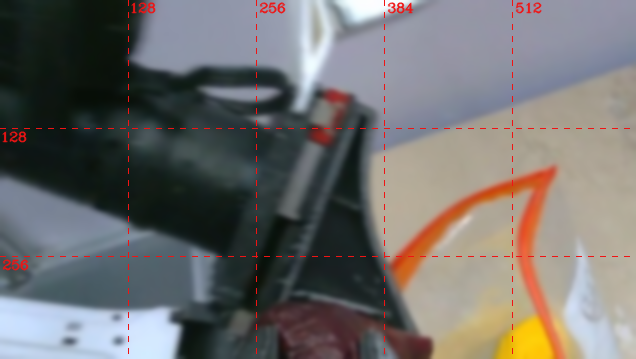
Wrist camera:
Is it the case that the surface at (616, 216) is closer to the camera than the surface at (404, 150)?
yes
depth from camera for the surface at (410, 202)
around 24in
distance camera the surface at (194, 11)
around 21in
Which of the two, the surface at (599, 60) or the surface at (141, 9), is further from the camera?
the surface at (599, 60)
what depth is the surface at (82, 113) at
around 8in
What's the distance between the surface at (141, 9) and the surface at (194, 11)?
around 15in
